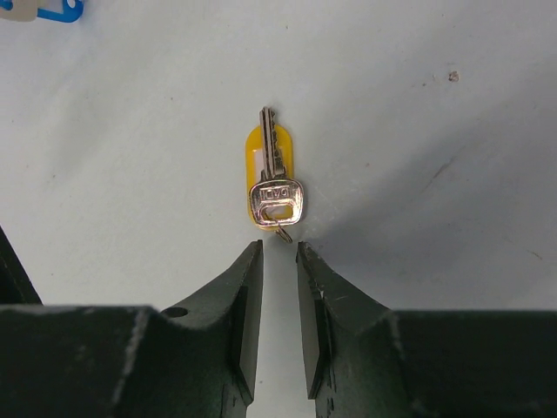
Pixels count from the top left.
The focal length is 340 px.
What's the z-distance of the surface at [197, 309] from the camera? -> Depth: 7.8 cm.
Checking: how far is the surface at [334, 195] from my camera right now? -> It's 14.6 cm away.
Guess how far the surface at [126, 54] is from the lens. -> 18.4 cm.
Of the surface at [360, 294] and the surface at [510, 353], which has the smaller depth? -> The closer one is the surface at [510, 353].
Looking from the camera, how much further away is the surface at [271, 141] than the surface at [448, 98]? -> It's 2.1 cm farther away.
